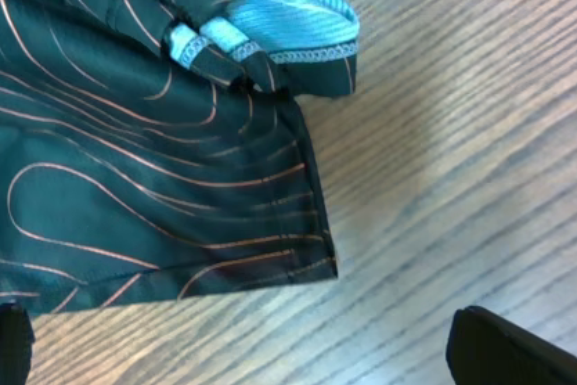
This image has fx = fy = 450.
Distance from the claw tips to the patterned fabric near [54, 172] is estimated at 0.138 m.
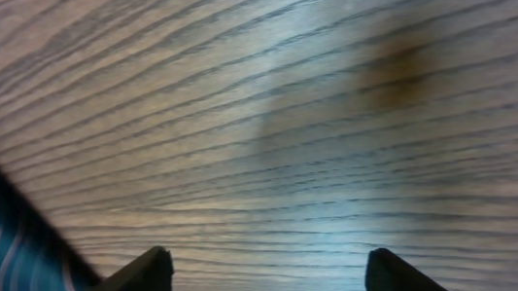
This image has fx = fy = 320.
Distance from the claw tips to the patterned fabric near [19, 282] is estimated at 0.229 m.
